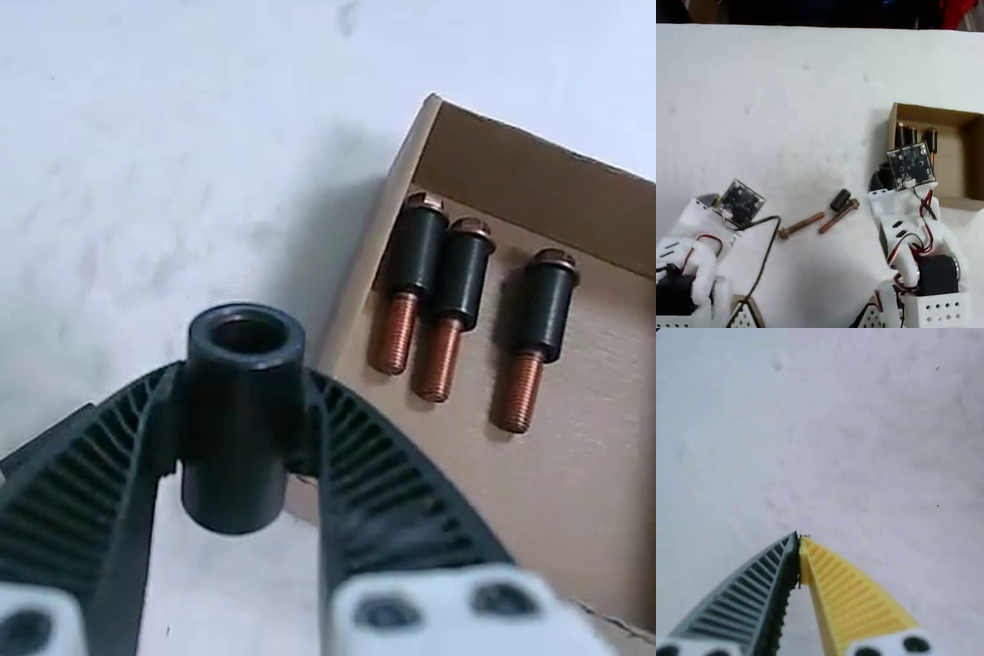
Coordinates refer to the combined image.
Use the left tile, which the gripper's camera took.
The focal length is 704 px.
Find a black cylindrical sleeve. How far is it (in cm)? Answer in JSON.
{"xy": [240, 461], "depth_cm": 12.3}
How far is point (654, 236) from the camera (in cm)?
27.4
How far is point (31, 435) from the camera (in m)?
0.23
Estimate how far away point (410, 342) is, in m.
0.27
